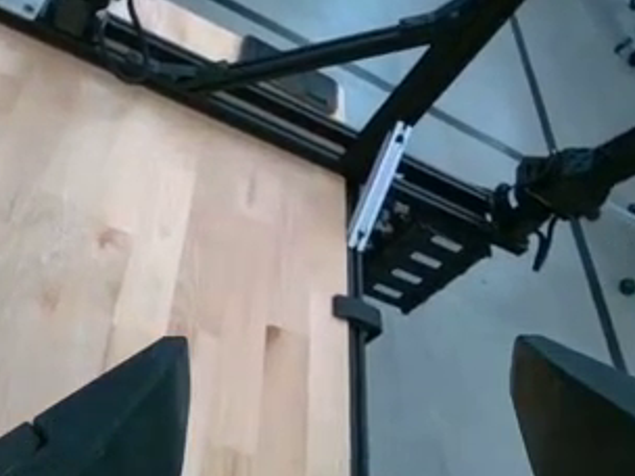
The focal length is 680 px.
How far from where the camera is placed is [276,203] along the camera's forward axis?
0.748 metres

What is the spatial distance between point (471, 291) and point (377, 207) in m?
1.674

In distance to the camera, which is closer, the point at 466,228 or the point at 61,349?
the point at 61,349

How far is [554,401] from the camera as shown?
0.305ft

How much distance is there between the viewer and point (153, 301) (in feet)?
1.924

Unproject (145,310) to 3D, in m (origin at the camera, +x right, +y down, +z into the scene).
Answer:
(-0.149, 0.062, 0.578)

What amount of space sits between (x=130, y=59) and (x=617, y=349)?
93.33 inches

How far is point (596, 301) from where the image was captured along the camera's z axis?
2.757 metres

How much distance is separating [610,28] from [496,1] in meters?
4.785

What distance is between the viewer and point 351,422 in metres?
0.627

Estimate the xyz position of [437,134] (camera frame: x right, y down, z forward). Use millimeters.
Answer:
(486, -422, 2790)

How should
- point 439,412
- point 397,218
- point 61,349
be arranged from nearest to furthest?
point 61,349 < point 397,218 < point 439,412

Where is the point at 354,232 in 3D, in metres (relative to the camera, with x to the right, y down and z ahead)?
(0.040, -0.006, 0.770)

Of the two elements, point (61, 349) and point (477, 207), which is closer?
point (61, 349)

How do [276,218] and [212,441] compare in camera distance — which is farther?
[276,218]

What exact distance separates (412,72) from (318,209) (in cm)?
18.4

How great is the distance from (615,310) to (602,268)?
0.229 meters

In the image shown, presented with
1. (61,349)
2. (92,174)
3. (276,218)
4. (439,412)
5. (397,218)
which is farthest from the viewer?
(439,412)

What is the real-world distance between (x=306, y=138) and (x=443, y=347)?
143.1 cm

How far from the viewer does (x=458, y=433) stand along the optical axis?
6.339 feet

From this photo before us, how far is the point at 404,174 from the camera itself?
90.1 centimetres

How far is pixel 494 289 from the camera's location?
2453 mm

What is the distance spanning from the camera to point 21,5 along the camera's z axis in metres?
0.676
